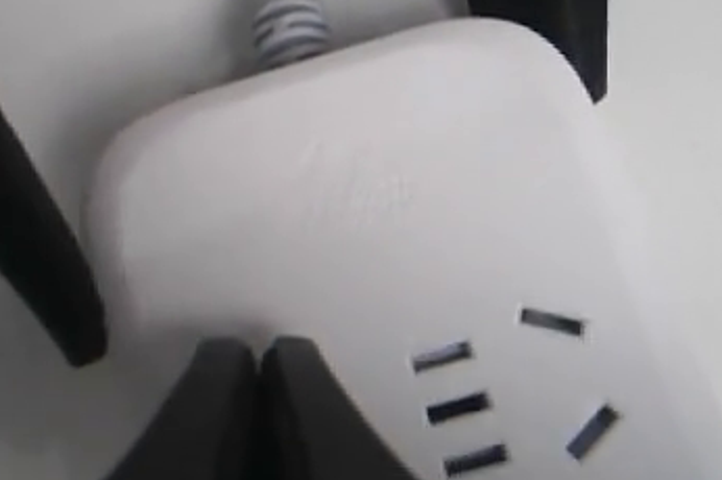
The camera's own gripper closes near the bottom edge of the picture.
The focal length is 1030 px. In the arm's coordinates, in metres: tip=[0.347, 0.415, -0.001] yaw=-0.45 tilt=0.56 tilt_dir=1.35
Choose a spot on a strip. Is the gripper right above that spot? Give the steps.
Strip: at (414, 186)
Spot straight below the gripper: (265, 467)
Gap right in the picture ≈ 0.019 m
Gap up in the picture ≈ 0.034 m
Picture right, in the arm's axes = (cos(yaw), sin(yaw)) = (cos(-0.45), sin(-0.45)) = (0.900, -0.435)
Picture up, in the arm's axes = (-sin(yaw), cos(yaw)) = (0.435, 0.900)
Move = gap right × picture right + gap up × picture up = 0.019 × (0.900, -0.435) + 0.034 × (0.435, 0.900) = (0.032, 0.022) m
Goal = tip + move = (0.347, 0.415) + (0.032, 0.022) = (0.379, 0.437) m
Length of the move = √(0.032² + 0.022²) = 0.039 m
Lined up (within 0.02 m)? 0.039 ≥ 0.02, so no
